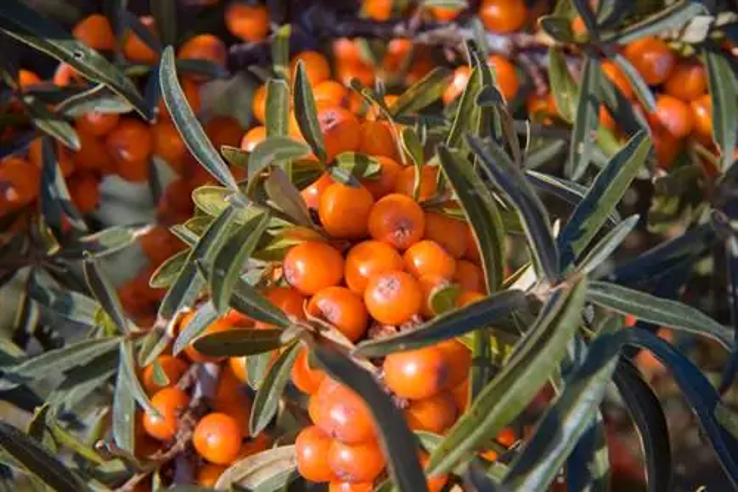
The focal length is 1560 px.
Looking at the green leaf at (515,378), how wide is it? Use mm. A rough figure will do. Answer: 5mm
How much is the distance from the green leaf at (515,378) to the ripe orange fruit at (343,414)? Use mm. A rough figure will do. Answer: 24mm
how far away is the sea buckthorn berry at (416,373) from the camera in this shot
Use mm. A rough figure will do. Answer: 201mm
